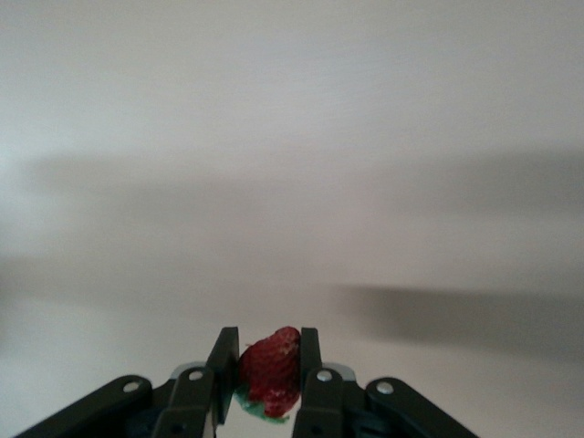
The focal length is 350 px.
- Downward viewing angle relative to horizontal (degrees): 62
